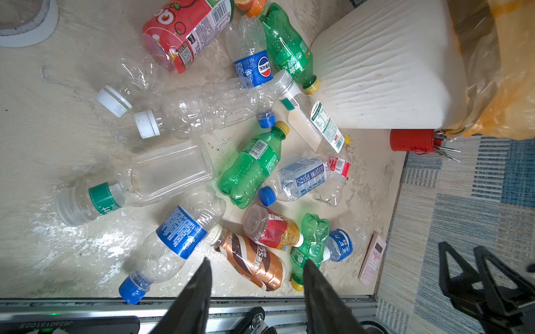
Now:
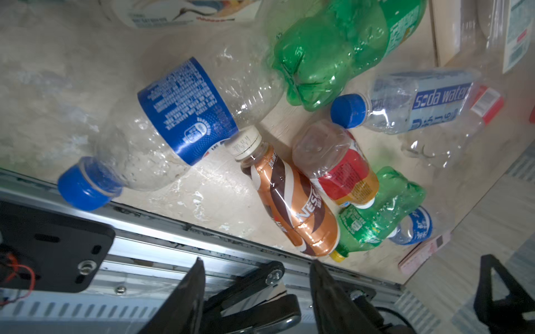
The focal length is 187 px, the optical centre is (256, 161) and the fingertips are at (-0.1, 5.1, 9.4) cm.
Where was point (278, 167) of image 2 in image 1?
[235, 240]
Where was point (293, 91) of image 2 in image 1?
[232, 200]
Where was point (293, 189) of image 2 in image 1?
[246, 251]
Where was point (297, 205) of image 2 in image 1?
[251, 260]
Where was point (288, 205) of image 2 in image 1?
[247, 262]
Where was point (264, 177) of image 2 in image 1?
[228, 249]
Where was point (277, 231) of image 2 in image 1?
[250, 282]
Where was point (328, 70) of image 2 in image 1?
[245, 189]
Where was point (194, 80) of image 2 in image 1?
[183, 220]
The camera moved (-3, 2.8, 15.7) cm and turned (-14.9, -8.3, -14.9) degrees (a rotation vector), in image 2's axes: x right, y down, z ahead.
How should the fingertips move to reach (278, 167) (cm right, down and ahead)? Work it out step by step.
Match in image 1: (235, 240)
Lens distortion: small
With the camera's turn undone = (235, 240) rotated by (14.9, 8.3, 14.9) degrees = (250, 183)
Parallax in x = 250 - 278 = -28 px
Pixels from centre = 250 - 256 = -6 px
Depth = (focal length · move right - pixels from centre · move ahead) / parallax = (187 · (-3) - (-6) · 15.7) / (-28) = (-561 - (-94.2)) / (-28) = -466.8 / (-28) = 16.7 cm
Right of the camera = (x - centre x) · depth / focal length = (278 - 256) · 16.7 / 187 = 2.0 cm
Down from the camera = (y - centre y) · depth / focal length = (167 - 161) · 16.7 / 187 = 0.5 cm
Offset = (right, down, depth) - fingertips = (2.0, 0.5, 16.7) - (-0.1, 5.1, 9.4) = (2.1, -4.6, 7.3) cm
Would closing now pinch that exact spot? no
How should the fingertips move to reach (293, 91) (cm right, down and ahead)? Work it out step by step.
Match in image 1: (232, 200)
Lens distortion: small, but non-square pixels can throw off triangulation
Estimated depth ≈ 15.7 cm
Right of the camera ≈ 3.1 cm
Down from the camera ≈ -5.5 cm
Offset = (right, down, depth) - fingertips = (3.1, -5.5, 15.7) - (-0.1, 5.1, 9.4) = (3.2, -10.6, 6.3) cm
Would closing now pinch that exact spot? no
